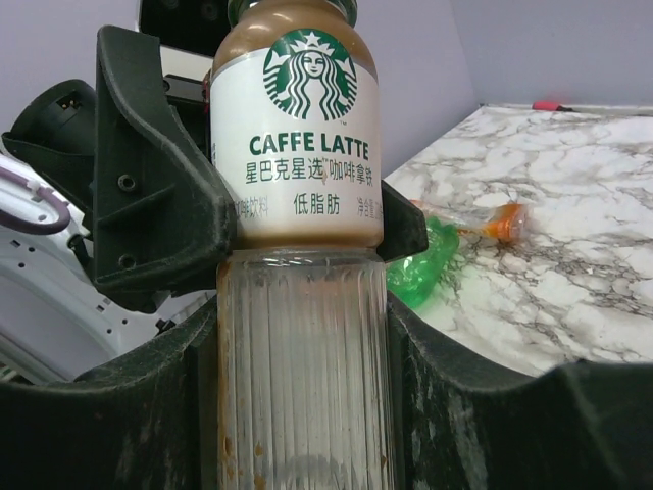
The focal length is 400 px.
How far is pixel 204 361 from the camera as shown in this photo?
0.085m

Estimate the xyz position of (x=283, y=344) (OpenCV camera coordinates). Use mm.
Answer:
(-11, 22, 91)

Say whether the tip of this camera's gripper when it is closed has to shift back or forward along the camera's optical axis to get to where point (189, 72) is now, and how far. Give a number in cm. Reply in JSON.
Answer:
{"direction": "forward", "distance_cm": 4.2}

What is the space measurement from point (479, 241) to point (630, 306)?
0.662ft

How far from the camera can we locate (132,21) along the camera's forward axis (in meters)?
0.592

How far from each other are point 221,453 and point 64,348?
31.15 inches

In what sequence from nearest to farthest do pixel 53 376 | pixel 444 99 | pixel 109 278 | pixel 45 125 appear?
pixel 109 278
pixel 45 125
pixel 53 376
pixel 444 99

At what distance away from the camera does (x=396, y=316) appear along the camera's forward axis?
10.4 centimetres

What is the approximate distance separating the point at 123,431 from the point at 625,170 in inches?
25.67

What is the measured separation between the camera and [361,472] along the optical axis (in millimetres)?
91

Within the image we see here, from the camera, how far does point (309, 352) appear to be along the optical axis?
92 millimetres

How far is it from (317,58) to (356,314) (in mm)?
64

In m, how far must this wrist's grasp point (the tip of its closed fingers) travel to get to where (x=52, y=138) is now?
0.172

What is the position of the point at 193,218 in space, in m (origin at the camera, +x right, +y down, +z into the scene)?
(-0.032, -0.007, 0.093)

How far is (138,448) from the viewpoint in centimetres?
5.6

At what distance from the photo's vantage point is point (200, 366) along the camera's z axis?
8.1 centimetres

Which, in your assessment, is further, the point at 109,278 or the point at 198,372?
the point at 109,278

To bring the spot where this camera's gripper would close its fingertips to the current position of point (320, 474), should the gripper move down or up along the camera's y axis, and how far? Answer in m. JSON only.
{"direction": "down", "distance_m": 0.032}

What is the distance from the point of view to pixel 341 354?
0.308ft

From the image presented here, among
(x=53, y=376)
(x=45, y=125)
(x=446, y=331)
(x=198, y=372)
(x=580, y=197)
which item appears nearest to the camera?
(x=198, y=372)

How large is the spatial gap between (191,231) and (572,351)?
16.01 inches

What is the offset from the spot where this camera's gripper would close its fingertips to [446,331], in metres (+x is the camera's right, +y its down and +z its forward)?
(0.143, 0.078, 0.320)

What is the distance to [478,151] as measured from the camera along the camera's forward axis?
2.440 feet

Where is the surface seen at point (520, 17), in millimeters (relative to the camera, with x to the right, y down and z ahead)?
(343, -413, 709)

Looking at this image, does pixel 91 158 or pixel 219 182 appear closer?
pixel 219 182

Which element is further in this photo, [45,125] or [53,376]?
[53,376]

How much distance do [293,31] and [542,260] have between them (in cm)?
47.2
